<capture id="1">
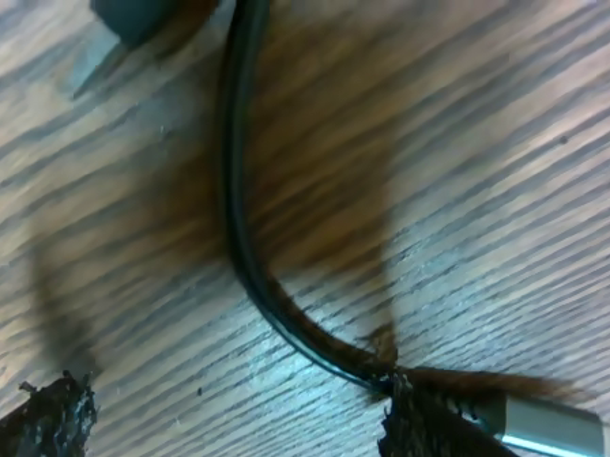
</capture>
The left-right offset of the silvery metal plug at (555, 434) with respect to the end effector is 7 centimeters right.
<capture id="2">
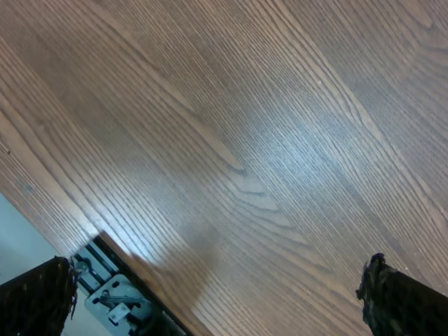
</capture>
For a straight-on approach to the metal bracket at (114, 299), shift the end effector 14 centimeters left and 25 centimeters down.
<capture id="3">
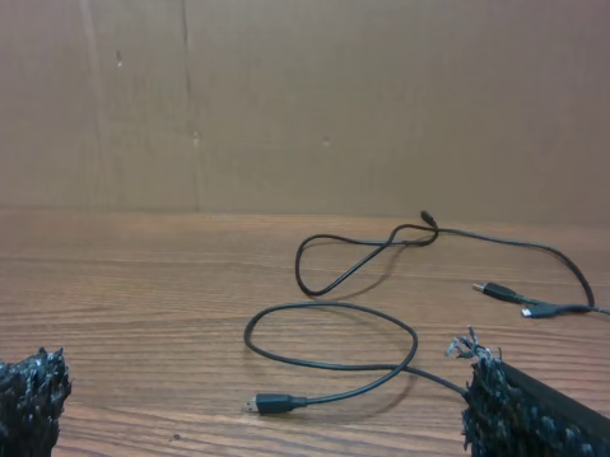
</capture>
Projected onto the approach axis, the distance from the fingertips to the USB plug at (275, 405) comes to 15 centimeters.
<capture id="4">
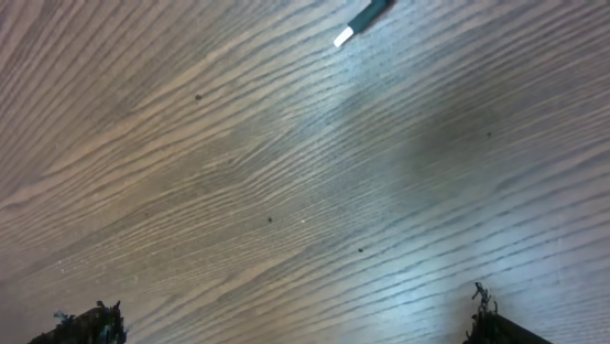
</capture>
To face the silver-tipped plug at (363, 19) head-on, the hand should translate 4 centimeters right and 8 centimeters up.
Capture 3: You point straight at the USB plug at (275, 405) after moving 0 centimeters right and 17 centimeters down.
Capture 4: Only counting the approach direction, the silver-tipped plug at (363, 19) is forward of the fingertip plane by 17 centimeters.
